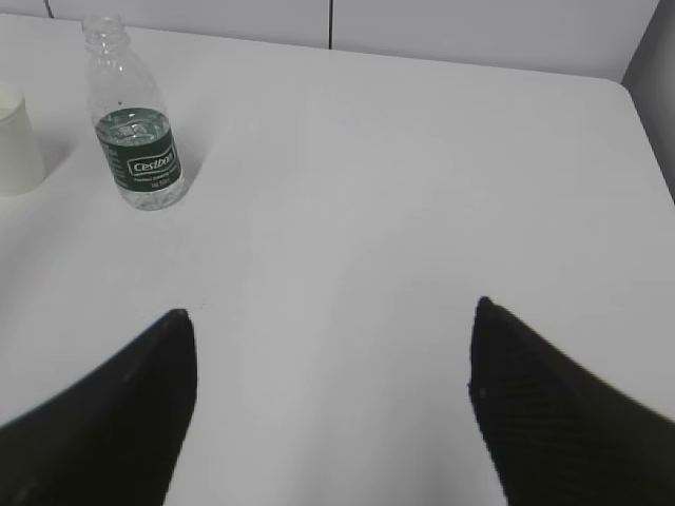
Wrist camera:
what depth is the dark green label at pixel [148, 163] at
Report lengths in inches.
17.9 inches
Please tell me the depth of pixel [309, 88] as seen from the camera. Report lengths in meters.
0.654 meters
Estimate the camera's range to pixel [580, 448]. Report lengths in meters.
0.074 meters
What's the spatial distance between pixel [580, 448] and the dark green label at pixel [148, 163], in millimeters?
440 millimeters
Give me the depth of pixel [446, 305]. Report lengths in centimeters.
43.7 centimeters
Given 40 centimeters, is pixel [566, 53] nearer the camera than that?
No
